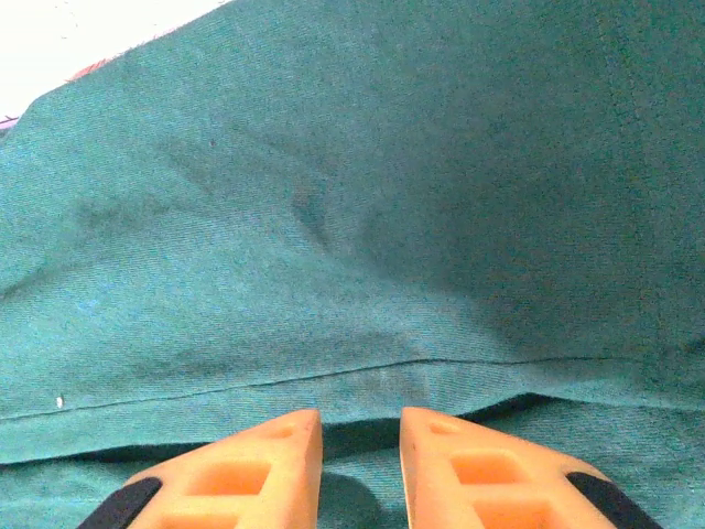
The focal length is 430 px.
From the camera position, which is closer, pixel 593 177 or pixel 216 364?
pixel 593 177

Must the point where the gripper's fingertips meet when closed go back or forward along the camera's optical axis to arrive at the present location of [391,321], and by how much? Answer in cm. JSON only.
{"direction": "forward", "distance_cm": 3.8}

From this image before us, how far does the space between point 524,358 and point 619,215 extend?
0.045 m

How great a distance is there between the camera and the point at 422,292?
0.129m

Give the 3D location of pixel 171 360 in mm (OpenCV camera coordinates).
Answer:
(-70, 36, 161)

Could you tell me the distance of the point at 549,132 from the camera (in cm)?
11.3

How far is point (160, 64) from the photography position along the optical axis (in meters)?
0.144

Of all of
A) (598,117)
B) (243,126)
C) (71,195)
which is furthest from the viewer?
(71,195)

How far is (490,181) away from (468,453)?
7.5 centimetres

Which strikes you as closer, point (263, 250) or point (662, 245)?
point (662, 245)

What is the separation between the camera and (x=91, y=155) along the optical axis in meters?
0.159

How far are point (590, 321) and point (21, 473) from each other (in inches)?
9.30

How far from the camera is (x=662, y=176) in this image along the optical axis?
0.107 metres

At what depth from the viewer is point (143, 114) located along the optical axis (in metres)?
0.149

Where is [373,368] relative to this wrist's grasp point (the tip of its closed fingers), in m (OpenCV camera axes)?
(0.004, -0.003, 0.040)

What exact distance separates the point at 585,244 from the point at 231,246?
4.29 inches

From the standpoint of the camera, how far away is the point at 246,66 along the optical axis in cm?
13.5

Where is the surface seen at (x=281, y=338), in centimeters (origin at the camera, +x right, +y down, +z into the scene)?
(-2.5, 2.5, 14.5)

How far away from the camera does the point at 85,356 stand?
172 mm

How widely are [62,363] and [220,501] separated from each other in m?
0.159

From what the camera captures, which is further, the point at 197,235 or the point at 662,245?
the point at 197,235

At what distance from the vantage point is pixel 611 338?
0.115 meters

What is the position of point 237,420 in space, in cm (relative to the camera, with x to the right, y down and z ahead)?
(-4.2, 5.6, 15.3)

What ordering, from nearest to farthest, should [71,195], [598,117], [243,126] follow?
[598,117] < [243,126] < [71,195]

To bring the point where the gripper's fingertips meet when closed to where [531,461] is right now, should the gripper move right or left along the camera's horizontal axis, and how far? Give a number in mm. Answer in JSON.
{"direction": "right", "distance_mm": 26}

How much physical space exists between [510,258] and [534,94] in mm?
44

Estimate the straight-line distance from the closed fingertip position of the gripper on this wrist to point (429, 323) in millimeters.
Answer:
43
